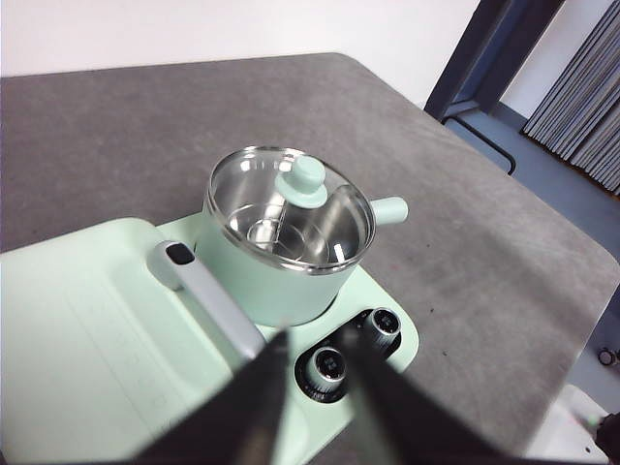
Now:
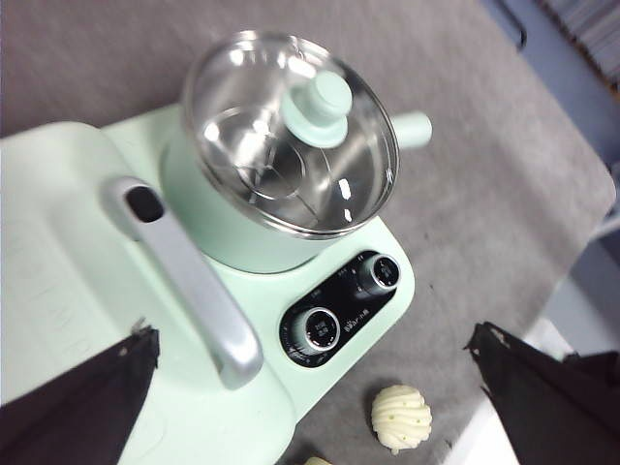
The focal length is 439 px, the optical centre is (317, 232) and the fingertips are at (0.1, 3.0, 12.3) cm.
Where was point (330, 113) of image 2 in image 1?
[310, 180]
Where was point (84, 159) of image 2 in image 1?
[137, 238]
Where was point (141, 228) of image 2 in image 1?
[177, 269]
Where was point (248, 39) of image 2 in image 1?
[250, 152]
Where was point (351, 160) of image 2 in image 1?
[335, 222]
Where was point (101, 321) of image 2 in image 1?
[148, 345]
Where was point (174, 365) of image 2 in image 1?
[203, 379]
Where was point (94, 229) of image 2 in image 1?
[144, 283]
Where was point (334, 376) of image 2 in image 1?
[349, 410]
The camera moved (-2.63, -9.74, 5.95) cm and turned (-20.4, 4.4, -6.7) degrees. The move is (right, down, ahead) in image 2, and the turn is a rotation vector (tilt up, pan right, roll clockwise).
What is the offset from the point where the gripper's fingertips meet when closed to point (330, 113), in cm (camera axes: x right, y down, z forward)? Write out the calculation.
In image 1: (310, 180)
Lens distortion: small
Without the rotation = (310, 180) rotated by (20.4, -4.4, 6.7) degrees = (290, 4)
Parallax in y = 4 - 113 = -109 px
Pixels from centre = 4 - 232 = -228 px
Depth = (focal length × move down - pixels from centre × move ahead) / parallax = (439 × (-9.74) - (-228) × 5.95) / (-109) = (-4275.86 - (-1356.6)) / (-109) = -2919.26 / (-109) = 26.8 cm
Right of the camera = (x - centre x) × depth / focal length = (330 - 317) × 26.8 / 439 = 0.8 cm
Down from the camera = (y - centre y) × depth / focal length = (113 - 232) × 26.8 / 439 = -7.3 cm
Offset = (right, down, depth) - fingertips = (0.8, -7.3, 26.8) - (0.1, 3.0, 12.3) = (0.7, -10.3, 14.5) cm
Would closing now pinch that exact spot? no
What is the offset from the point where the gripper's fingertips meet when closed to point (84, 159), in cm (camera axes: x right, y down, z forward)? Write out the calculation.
In image 1: (137, 238)
Lens distortion: small
Without the rotation = (137, 238) rotated by (20.4, -4.4, 6.7) degrees = (92, 46)
Parallax in y = 46 - 159 = -113 px
Pixels from centre = 46 - 232 = -186 px
Depth = (focal length × move down - pixels from centre × move ahead) / parallax = (439 × (-9.74) - (-186) × 5.95) / (-113) = (-4275.86 - (-1106.7)) / (-113) = -3169.16 / (-113) = 28.0 cm
Right of the camera = (x - centre x) × depth / focal length = (84 - 317) × 28.0 / 439 = -14.9 cm
Down from the camera = (y - centre y) × depth / focal length = (159 - 232) × 28.0 / 439 = -4.7 cm
Offset = (right, down, depth) - fingertips = (-14.9, -4.7, 28.0) - (0.1, 3.0, 12.3) = (-15.0, -7.7, 15.7) cm
Would closing now pinch that exact spot? no
